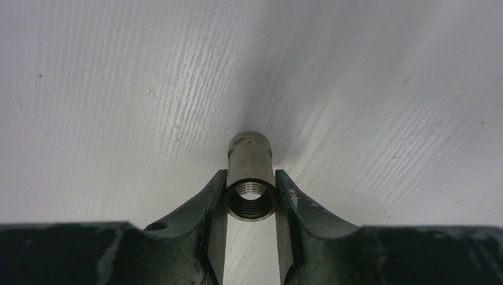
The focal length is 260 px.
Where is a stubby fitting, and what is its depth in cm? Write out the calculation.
Location: (250, 174)
Endpoints: (228, 176), (273, 176)
Size in pixels = 273 − 228 = 45 px
True size ≈ 2.2 cm
Distance = focal length × true size ÷ size in pixels = 260 × 2.2 ÷ 45 = 12.7 cm
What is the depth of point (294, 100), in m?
0.14
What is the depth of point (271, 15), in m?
0.13
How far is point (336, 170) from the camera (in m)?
0.16
